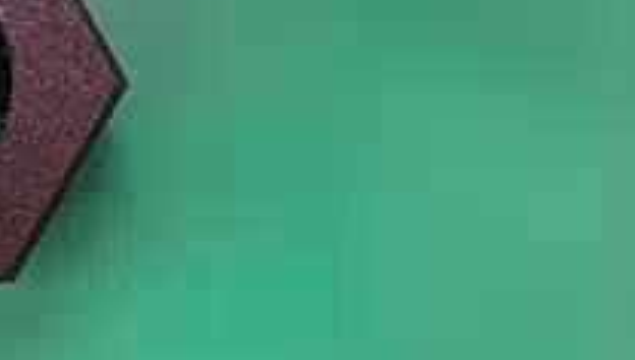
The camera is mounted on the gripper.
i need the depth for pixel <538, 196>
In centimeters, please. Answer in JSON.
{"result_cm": 31.8}

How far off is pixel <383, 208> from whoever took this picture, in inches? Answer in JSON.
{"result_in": 11.8}

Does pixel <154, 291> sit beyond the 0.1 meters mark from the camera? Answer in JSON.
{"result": true}

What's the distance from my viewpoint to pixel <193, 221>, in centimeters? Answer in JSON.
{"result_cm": 27.5}

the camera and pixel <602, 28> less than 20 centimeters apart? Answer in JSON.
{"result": false}

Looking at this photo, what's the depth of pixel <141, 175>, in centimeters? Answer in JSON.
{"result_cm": 26.9}

